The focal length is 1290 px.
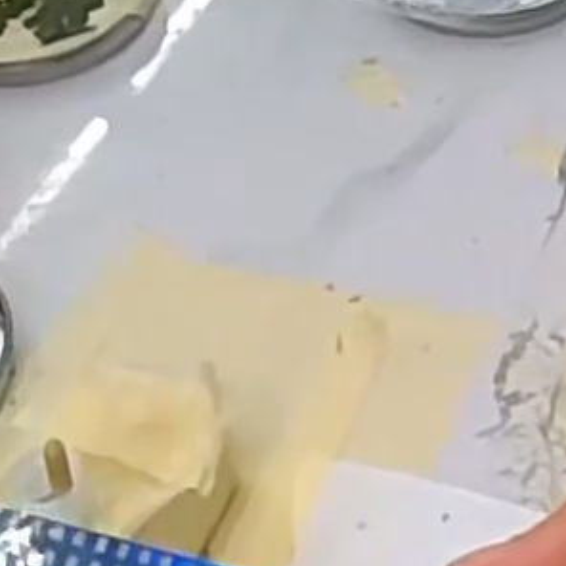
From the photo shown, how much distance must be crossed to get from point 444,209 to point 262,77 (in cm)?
7.9

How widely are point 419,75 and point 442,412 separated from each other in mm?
130

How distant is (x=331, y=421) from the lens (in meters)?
0.32

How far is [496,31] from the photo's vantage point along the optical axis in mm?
408

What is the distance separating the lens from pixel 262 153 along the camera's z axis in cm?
38.6

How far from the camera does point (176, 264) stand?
1.186 feet

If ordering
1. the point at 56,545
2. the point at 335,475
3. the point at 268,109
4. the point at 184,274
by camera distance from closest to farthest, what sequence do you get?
1. the point at 56,545
2. the point at 335,475
3. the point at 184,274
4. the point at 268,109

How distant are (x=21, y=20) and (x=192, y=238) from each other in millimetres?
135

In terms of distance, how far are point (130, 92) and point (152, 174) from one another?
0.114 ft

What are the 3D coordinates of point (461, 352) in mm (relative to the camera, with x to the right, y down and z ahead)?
(45, 18, 325)

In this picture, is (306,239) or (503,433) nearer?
(503,433)

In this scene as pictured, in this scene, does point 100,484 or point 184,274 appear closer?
point 100,484

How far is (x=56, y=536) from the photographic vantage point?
179 millimetres

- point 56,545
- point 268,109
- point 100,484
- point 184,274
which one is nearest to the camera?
point 56,545

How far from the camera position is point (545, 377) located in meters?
0.32

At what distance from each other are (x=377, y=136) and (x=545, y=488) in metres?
0.14

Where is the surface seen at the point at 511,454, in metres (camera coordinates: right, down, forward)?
(0.053, 0.040, 0.302)

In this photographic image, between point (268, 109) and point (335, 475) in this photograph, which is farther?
point (268, 109)

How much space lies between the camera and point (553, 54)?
40.6 cm

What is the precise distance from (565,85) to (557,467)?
0.15 meters

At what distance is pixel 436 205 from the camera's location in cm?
36.2

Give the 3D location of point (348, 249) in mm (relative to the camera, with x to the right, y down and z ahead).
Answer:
(18, -9, 354)

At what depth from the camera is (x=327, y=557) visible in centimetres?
29.2
